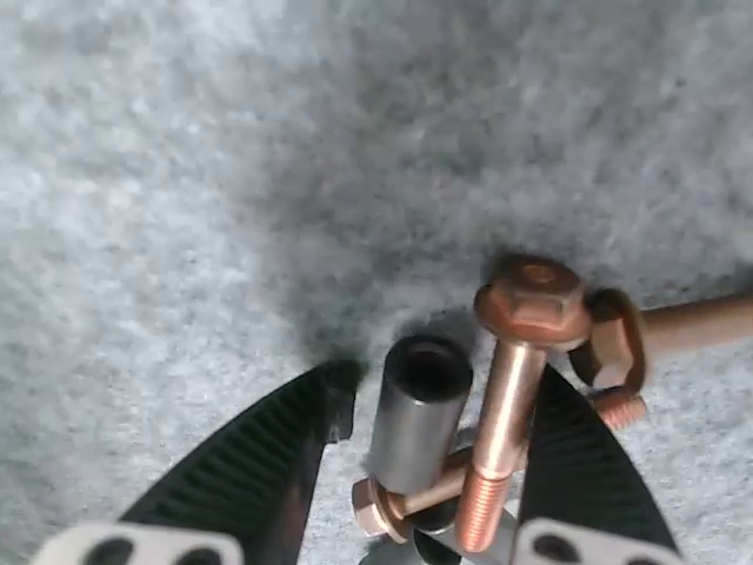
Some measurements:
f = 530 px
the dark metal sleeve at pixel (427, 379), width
Roughly 1.6 cm.
